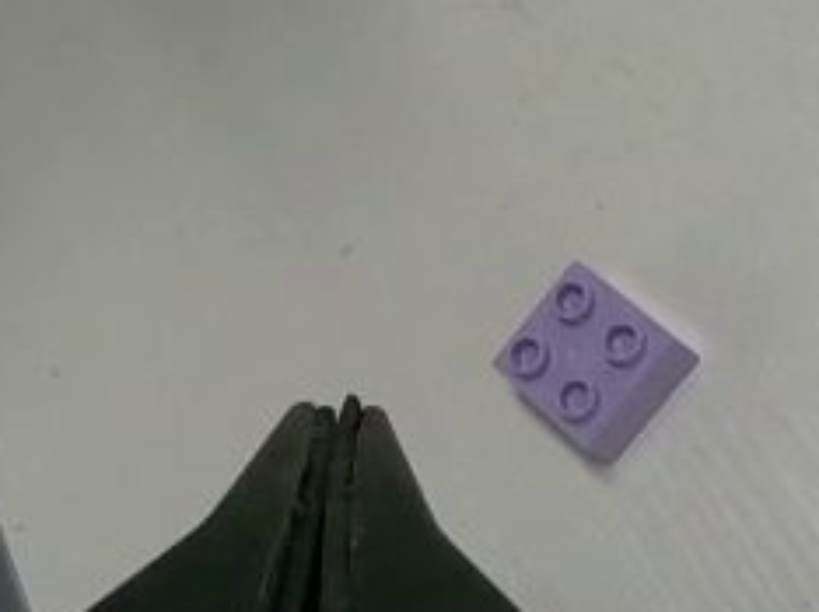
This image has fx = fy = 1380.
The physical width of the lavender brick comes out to 3.6 cm.
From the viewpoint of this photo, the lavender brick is 30.4 cm away.
